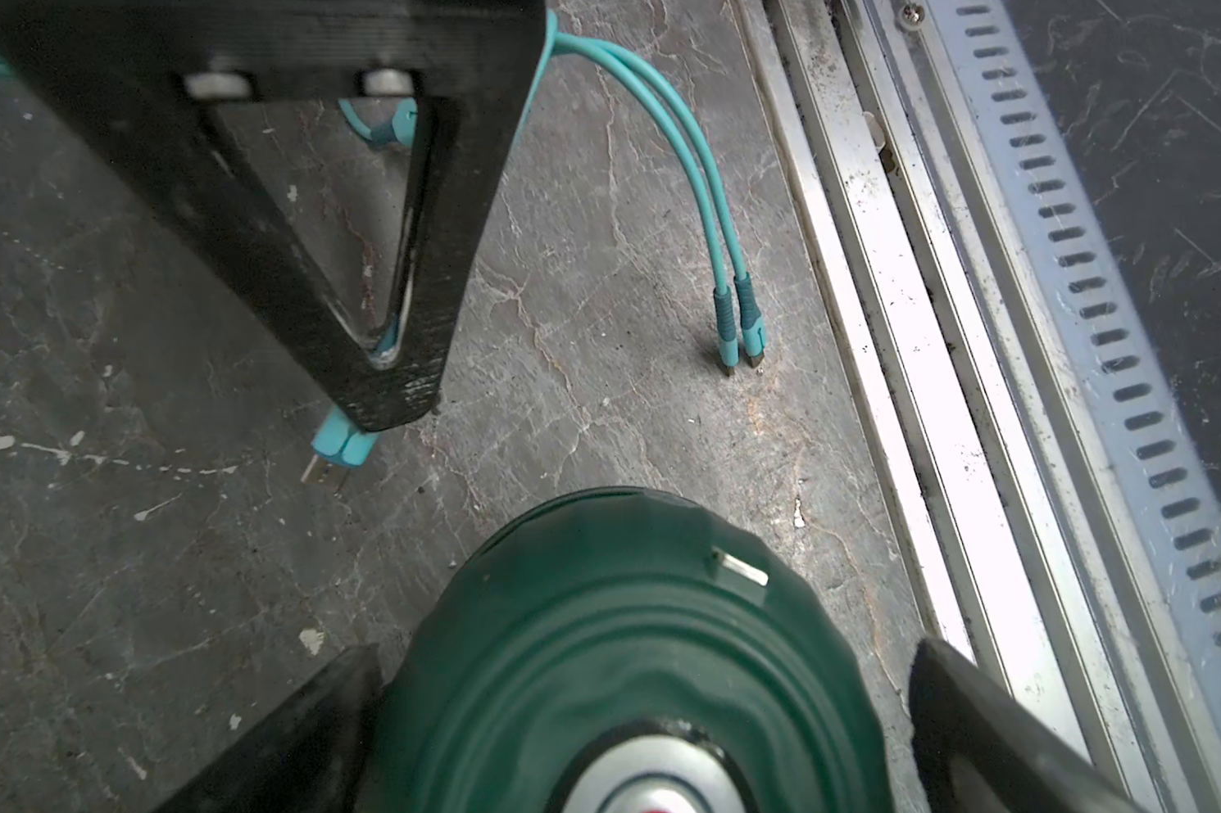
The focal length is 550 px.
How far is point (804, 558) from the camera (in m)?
0.192
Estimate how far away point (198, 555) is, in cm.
16.9
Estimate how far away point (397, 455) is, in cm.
18.4
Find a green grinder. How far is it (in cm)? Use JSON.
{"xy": [628, 724], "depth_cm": 7.0}
